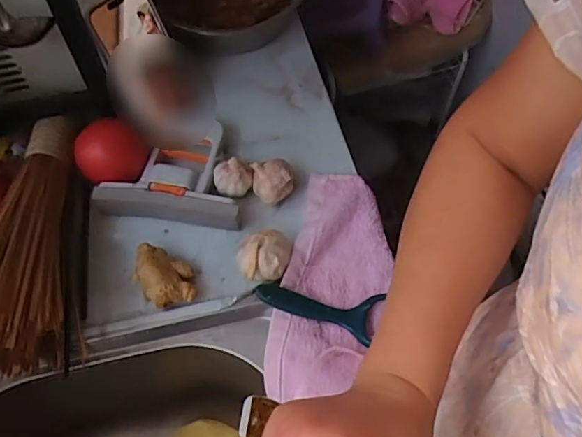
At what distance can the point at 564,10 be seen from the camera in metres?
0.225

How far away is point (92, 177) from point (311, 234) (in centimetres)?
23.2

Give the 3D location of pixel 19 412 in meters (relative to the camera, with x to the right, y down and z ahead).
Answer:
(-0.286, 0.206, 0.545)

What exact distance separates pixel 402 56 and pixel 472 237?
891 millimetres

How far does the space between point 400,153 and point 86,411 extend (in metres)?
0.990

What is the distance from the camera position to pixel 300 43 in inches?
25.97

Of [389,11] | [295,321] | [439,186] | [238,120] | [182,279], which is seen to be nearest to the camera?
[439,186]

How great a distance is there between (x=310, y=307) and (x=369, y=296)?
0.204ft

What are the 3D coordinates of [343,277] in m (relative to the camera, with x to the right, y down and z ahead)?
(0.053, 0.059, 0.507)

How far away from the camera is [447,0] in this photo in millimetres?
1124

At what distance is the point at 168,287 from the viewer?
52.2 cm

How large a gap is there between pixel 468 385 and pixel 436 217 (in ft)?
0.396

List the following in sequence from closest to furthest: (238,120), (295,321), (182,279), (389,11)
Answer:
(295,321)
(182,279)
(238,120)
(389,11)

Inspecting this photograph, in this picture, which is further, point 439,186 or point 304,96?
point 304,96

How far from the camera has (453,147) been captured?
0.338 meters

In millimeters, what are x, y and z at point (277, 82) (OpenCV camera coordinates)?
(-16, -165, 650)

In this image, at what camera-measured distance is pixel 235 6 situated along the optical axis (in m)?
0.646

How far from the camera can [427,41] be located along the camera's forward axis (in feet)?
3.679

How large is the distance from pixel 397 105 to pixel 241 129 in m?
0.722

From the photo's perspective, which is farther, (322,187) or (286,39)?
(286,39)

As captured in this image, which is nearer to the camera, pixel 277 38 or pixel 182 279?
pixel 182 279

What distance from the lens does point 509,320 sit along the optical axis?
337mm

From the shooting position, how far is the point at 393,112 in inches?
49.36
